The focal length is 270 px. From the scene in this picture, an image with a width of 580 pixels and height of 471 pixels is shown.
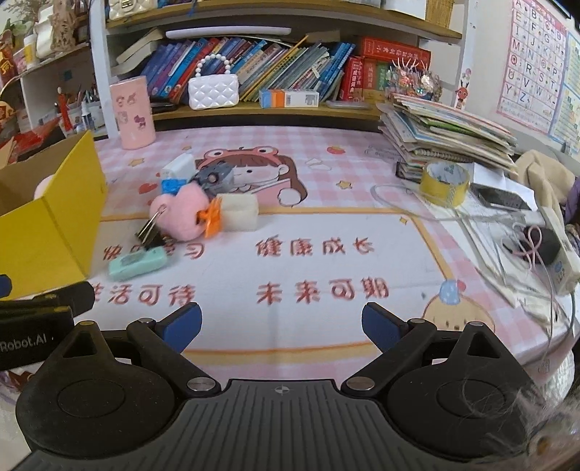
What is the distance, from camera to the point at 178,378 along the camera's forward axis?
0.06m

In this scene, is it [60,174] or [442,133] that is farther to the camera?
[442,133]

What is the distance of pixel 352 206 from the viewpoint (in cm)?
37.4

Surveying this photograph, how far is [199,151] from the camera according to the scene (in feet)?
1.66

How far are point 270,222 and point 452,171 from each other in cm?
33.5

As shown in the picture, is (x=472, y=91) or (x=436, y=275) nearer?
(x=436, y=275)

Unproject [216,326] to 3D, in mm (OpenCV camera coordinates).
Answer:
(-58, 78, 232)

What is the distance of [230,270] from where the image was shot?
283mm

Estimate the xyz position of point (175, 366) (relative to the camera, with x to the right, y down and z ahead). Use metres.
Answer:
(-0.028, 0.033, 0.062)

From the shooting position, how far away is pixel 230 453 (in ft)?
0.12

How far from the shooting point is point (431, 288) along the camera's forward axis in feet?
0.87

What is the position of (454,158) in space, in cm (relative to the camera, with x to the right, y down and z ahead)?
(34.7, -16.4, 43.9)

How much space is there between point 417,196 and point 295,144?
0.27 meters

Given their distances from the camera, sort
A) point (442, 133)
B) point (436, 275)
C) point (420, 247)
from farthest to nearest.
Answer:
point (442, 133) > point (420, 247) > point (436, 275)

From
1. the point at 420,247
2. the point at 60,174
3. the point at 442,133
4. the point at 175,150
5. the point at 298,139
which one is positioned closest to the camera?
the point at 60,174

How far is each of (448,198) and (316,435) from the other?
0.43m

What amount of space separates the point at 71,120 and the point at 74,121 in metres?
0.01

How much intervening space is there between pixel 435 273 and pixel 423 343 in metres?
0.25

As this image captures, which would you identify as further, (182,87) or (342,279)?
(182,87)

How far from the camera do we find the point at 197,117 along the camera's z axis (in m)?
0.65

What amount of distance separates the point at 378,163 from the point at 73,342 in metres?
0.53

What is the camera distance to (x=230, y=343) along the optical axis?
0.22 metres

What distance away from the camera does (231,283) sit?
270 millimetres
